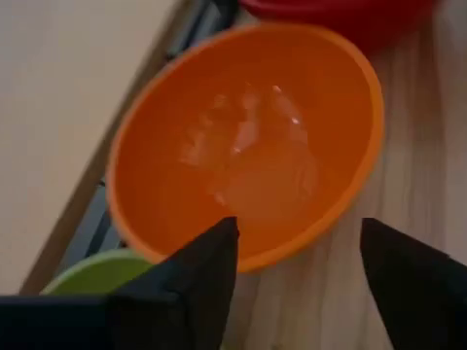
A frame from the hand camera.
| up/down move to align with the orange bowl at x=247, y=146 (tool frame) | Down by 2.1 centimeters |
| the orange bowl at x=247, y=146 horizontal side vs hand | Left |
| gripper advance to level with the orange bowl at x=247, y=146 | 20.5 centimeters |
